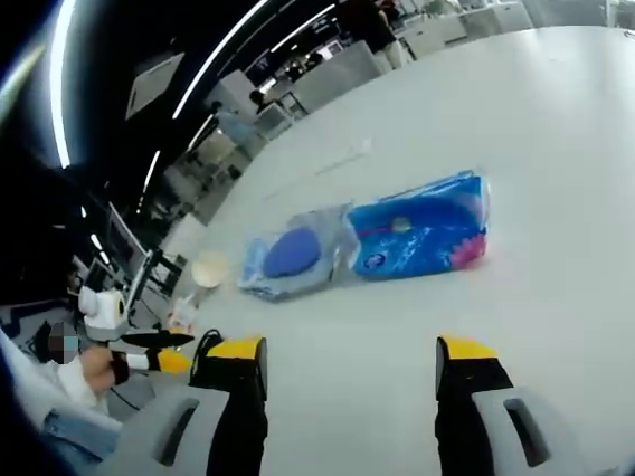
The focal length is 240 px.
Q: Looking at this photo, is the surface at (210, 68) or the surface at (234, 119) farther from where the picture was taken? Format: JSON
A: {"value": "surface at (210, 68)"}
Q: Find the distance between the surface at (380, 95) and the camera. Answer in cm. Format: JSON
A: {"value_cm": 55.7}
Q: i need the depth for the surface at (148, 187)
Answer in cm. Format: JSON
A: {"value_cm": 449.3}
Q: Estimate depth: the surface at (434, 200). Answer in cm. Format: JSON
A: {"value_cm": 18.6}
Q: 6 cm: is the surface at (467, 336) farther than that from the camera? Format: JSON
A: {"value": true}
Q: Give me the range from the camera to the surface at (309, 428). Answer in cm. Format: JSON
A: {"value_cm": 15.6}
